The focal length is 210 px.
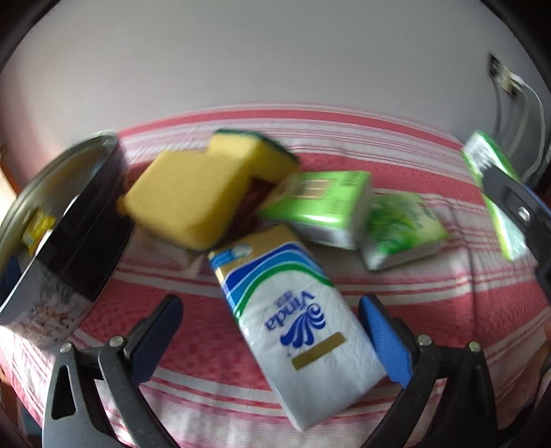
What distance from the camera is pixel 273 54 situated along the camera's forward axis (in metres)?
0.256

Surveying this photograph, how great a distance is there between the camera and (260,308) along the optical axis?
8.9cm

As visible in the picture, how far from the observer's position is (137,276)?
0.131 m

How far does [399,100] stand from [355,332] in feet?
1.399

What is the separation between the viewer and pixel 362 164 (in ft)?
0.664

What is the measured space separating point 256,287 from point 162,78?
0.424 metres

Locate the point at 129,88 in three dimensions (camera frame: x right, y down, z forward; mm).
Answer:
(-294, -305, 282)

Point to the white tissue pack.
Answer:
[293,310]

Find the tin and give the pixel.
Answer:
(65, 221)

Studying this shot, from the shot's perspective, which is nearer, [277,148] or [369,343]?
[369,343]

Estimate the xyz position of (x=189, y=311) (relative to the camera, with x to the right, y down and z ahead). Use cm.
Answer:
(-5.0, 4.7, 11.5)

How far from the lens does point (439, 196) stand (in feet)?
0.564

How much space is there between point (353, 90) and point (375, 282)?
1.154 ft

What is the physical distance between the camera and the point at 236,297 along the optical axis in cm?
9.3

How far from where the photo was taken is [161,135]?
0.283 meters

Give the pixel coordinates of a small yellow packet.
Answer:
(38, 227)

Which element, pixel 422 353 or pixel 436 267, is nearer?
pixel 422 353

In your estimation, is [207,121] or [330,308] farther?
[207,121]

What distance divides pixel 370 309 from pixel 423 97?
43.9 cm

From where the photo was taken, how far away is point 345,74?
274 mm
